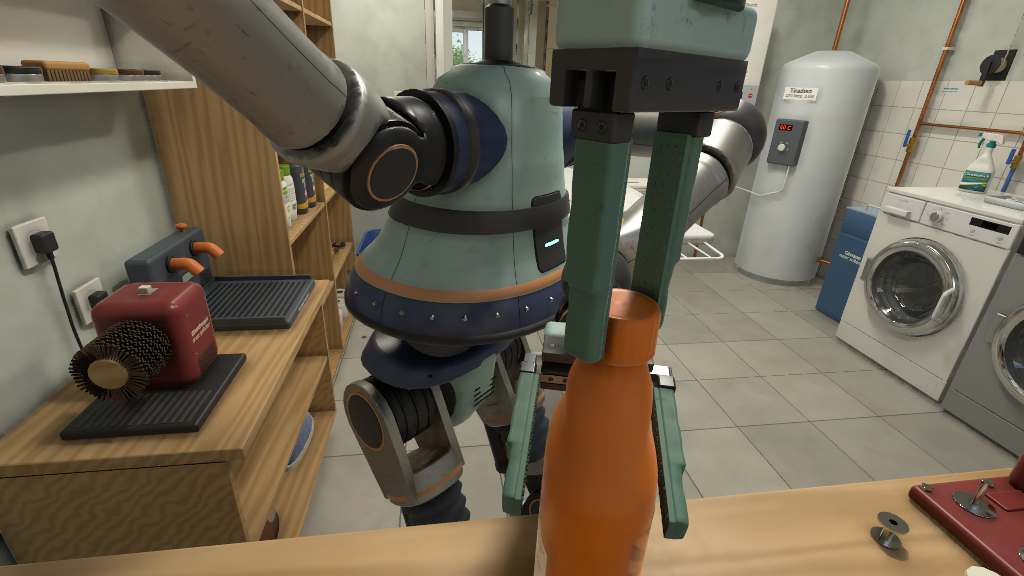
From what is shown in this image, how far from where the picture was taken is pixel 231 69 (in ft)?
1.006

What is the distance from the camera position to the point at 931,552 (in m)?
0.400

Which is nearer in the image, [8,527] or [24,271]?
[8,527]

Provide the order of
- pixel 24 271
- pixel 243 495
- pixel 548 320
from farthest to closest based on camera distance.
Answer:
pixel 243 495 > pixel 24 271 > pixel 548 320

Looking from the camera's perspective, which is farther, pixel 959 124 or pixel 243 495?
pixel 959 124

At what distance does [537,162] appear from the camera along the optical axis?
1.991 feet

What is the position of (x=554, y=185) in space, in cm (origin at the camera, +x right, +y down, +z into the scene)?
(5.8, -14.0, 65.1)

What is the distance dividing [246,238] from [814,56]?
10.848 feet

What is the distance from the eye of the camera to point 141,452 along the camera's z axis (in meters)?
0.843

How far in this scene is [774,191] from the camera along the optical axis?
10.465ft

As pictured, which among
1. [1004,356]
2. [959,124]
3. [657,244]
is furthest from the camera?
[959,124]

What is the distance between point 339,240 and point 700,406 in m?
2.043

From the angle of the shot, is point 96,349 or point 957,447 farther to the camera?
point 957,447

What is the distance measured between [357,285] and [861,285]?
274.3 centimetres

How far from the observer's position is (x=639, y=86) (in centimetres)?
15.9

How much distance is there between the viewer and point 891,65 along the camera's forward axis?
2.948 meters

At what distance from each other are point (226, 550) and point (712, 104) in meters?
0.456

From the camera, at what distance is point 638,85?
15.9 cm

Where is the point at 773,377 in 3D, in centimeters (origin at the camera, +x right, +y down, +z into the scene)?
(125.2, 42.8, 227.6)

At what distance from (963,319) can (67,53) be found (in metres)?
3.098

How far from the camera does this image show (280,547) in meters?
0.381

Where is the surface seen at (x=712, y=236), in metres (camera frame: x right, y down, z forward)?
(0.560, -0.144, 1.328)

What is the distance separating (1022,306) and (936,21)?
189.4 centimetres
